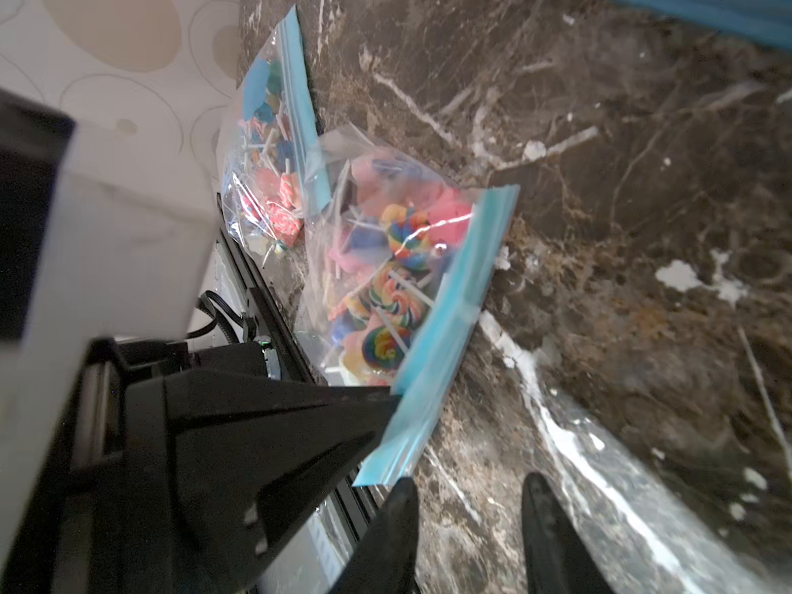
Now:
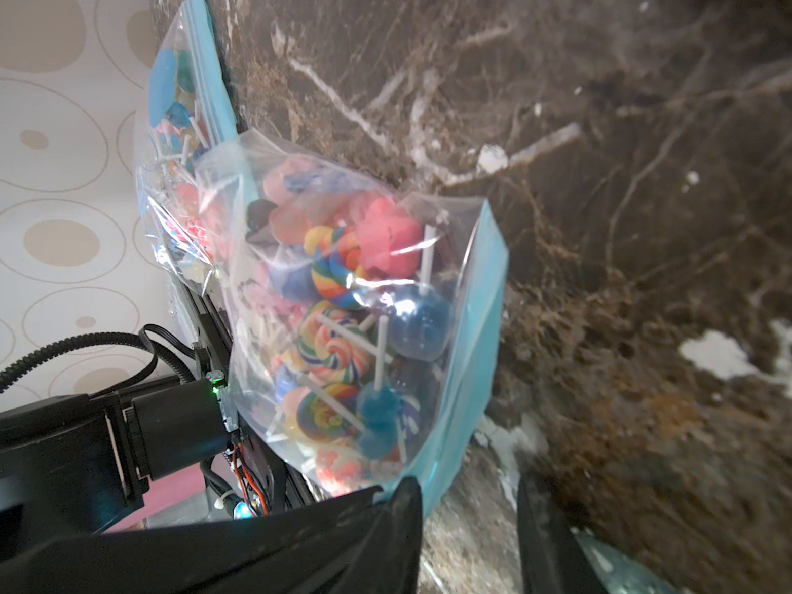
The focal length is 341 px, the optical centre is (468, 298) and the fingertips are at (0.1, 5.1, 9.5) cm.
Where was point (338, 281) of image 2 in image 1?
[408, 246]
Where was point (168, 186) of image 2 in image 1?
[248, 170]
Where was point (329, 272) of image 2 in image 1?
[401, 239]
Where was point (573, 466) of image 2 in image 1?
[579, 370]
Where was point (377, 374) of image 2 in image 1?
[428, 320]
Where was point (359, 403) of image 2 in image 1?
[411, 340]
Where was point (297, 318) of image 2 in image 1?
[365, 274]
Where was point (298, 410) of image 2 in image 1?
[362, 344]
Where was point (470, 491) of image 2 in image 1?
[496, 407]
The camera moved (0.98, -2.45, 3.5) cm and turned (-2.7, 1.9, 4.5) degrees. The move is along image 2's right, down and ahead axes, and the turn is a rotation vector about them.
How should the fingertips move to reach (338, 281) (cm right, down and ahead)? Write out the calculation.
Match in image 1: (408, 246)
Lens distortion: small, but non-square pixels can throw off triangulation
Depth: about 11.6 cm
Right of the camera = (x - centre x) * depth / focal length = (338 - 468) * 11.6 / 341 = -4.4 cm
Down from the camera = (y - centre y) * depth / focal length = (281 - 298) * 11.6 / 341 = -0.6 cm
Offset = (right, down, depth) - fingertips = (-4.4, -0.6, 11.6) - (0.1, 5.1, 9.5) = (-4.5, -5.7, 2.1) cm
Is that point where the fingertips would close? no
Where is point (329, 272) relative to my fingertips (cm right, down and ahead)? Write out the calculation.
Match in image 1: (401, 239)
Lens distortion: small
With the camera's turn undone = (401, 239) rotated by (2.7, -1.9, -4.5) degrees = (383, 228)
Shift in x = 383 - 329 = 54 px
Pixels from centre = 383 - 468 = -85 px
Depth = (focal length * move right - pixels from centre * move ahead) / shift = (341 * 0.98 - (-85) * 3.5) / 54 = (334.18 - (-297.5)) / 54 = 631.68 / 54 = 11.7 cm
Right of the camera = (x - centre x) * depth / focal length = (329 - 468) * 11.7 / 341 = -4.8 cm
Down from the camera = (y - centre y) * depth / focal length = (272 - 298) * 11.7 / 341 = -0.9 cm
Offset = (right, down, depth) - fingertips = (-4.8, -0.9, 11.7) - (0.1, 5.1, 9.5) = (-4.9, -6.0, 2.2) cm
Is that point where the fingertips would close? no
